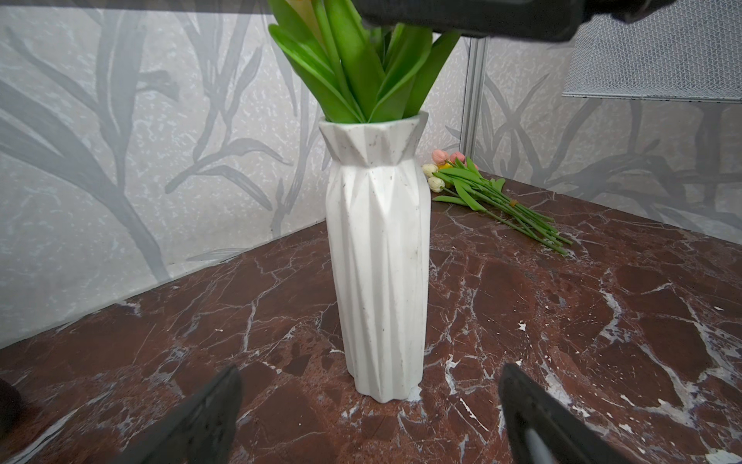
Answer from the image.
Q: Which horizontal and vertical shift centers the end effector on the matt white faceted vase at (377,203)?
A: You'd go 7 mm to the right and 30 mm up.
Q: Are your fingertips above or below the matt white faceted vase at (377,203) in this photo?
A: In the photo, the fingertips are below the matt white faceted vase at (377,203).
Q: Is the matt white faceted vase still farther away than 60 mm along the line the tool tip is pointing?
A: yes
